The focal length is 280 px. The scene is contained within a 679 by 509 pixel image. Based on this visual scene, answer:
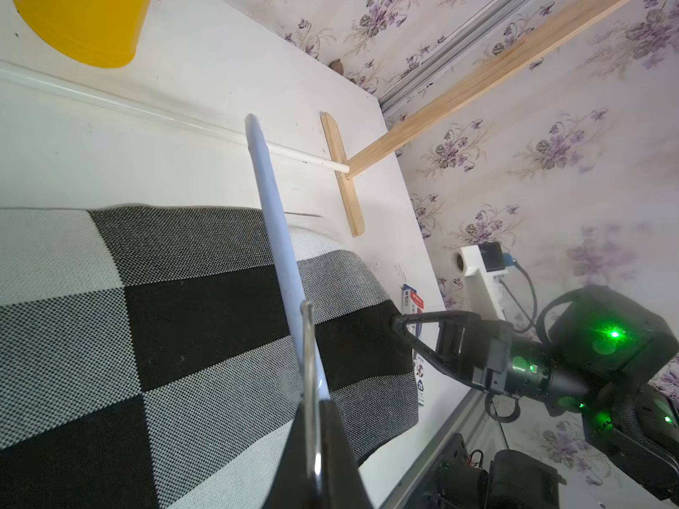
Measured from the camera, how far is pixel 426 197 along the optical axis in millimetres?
794

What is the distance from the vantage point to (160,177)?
270mm

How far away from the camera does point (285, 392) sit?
0.280 metres

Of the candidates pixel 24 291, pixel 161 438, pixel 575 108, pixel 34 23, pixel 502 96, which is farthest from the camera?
pixel 502 96

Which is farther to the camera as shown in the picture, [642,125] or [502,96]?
[502,96]

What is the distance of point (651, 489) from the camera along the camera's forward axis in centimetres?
26.6

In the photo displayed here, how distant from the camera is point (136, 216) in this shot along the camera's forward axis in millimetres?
233

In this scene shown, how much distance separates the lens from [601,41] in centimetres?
57.7

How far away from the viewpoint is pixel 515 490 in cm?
38.9

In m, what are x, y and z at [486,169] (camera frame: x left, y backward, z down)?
(-0.347, -0.706, -0.189)

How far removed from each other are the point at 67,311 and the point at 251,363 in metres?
0.141

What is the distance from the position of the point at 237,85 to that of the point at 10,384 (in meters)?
0.383

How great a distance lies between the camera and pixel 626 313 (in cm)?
27.7

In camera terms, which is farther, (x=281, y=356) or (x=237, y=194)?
(x=237, y=194)

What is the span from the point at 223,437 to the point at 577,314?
0.340 metres

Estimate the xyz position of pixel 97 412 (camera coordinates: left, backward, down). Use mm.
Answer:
(155, -171, 94)

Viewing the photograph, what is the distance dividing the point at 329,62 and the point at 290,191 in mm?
408
